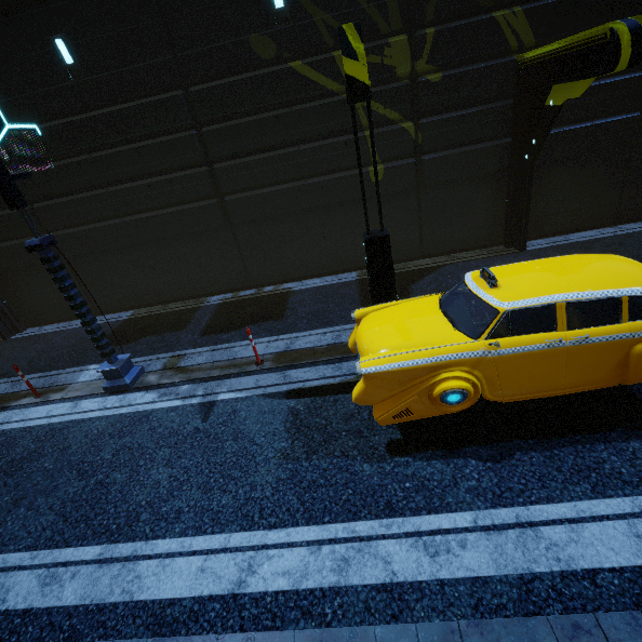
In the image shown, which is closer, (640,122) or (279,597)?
(279,597)

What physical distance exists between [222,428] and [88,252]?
9086 millimetres

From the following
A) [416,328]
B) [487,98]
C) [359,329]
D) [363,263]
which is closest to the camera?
[416,328]

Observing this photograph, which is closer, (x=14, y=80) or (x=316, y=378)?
(x=316, y=378)

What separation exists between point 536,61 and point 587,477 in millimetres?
8974

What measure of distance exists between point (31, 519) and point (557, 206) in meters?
14.6

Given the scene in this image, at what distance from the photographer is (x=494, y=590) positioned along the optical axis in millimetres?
3499

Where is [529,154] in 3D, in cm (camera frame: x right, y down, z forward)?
(554, -443, 924)

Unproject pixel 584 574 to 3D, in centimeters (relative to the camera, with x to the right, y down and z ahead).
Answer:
(271, 261, 347)

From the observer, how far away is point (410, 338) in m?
4.73

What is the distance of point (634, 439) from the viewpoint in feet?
15.1

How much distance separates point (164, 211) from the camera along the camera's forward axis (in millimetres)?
10975

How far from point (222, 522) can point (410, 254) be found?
9549 mm

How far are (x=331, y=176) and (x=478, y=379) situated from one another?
7929 mm

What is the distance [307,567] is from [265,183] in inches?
380

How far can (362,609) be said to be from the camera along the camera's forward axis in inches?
141

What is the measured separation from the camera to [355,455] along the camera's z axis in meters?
5.29

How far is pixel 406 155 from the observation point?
32.9 feet

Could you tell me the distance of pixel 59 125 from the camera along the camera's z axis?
988 centimetres

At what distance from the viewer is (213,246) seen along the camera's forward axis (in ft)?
38.3

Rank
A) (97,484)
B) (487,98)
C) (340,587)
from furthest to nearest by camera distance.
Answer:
(487,98)
(97,484)
(340,587)

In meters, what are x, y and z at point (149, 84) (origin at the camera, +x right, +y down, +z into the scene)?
(-4.61, -6.36, 9.52)

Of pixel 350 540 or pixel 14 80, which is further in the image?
pixel 14 80
